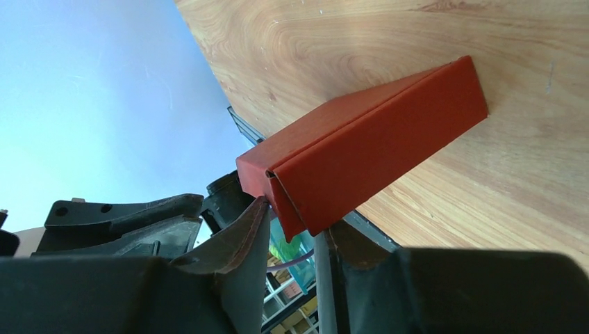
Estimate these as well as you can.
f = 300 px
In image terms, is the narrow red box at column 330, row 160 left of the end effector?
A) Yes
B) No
B
